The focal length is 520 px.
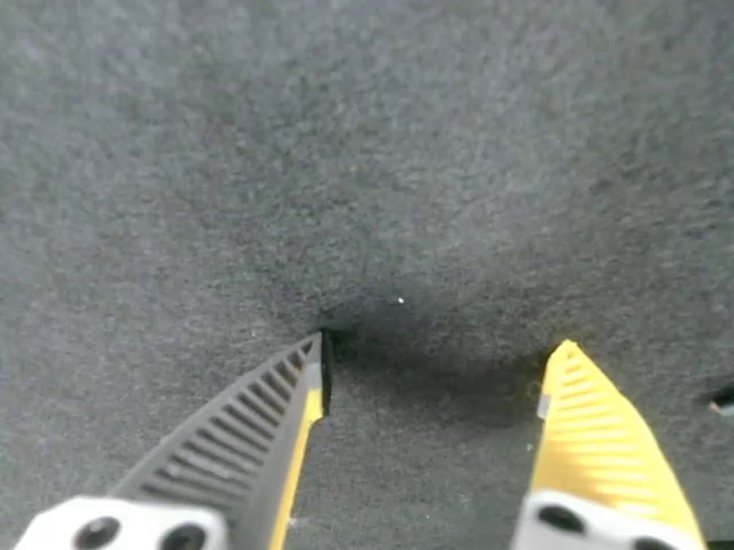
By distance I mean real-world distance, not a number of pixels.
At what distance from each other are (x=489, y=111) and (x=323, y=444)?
175 millimetres

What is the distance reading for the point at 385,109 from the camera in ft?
0.485

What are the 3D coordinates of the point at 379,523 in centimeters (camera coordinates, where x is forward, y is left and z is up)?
(29.6, -1.4, -14.3)

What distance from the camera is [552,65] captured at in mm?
136

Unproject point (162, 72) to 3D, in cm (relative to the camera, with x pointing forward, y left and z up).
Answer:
(14.8, 5.4, 5.5)

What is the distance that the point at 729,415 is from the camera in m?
0.203

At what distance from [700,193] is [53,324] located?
241 millimetres

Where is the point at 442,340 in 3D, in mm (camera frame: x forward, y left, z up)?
(202, -34, -28)

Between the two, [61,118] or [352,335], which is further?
[352,335]

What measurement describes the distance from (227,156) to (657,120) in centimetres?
12.3

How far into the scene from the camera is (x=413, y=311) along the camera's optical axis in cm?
19.4

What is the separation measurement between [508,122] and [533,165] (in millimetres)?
16

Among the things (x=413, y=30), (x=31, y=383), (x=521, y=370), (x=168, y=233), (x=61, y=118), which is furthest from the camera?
(x=31, y=383)

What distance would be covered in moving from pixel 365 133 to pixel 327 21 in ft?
0.104

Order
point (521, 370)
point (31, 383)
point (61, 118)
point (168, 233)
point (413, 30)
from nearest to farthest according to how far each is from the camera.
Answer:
point (413, 30)
point (61, 118)
point (168, 233)
point (521, 370)
point (31, 383)

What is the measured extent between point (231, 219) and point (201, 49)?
0.055 meters

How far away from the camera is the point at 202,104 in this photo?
15.3 cm

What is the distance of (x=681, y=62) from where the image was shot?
133 millimetres

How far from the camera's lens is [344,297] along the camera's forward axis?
0.193 metres

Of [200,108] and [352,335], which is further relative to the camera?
[352,335]

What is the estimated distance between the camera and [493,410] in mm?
224

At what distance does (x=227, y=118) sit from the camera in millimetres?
154
